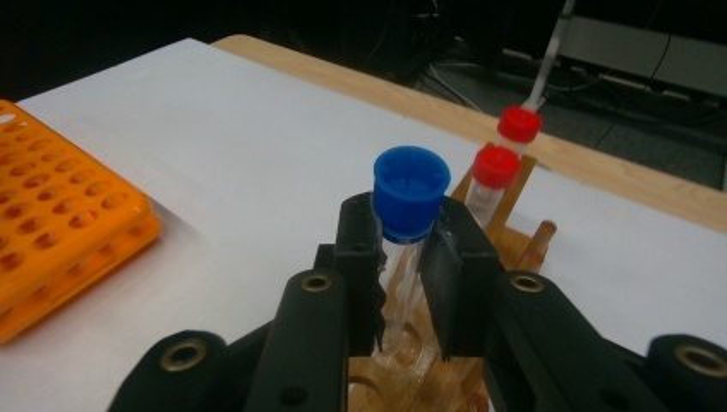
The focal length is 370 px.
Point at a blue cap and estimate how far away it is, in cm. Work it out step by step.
Pixel: (410, 169)
Edge pixels: (408, 243), (413, 147)
Size in the image = √((413 − 408)² + (243 − 147)²) = 96 px
Actual size ≈ 1.9 cm
Distance from the camera = focal length × actual size / size in the image = 370 × 1.9 / 96 = 7.3 cm
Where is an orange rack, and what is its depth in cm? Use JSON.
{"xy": [79, 220], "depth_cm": 25.9}
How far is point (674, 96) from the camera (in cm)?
173.1
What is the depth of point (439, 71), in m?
1.91
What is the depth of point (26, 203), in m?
0.26
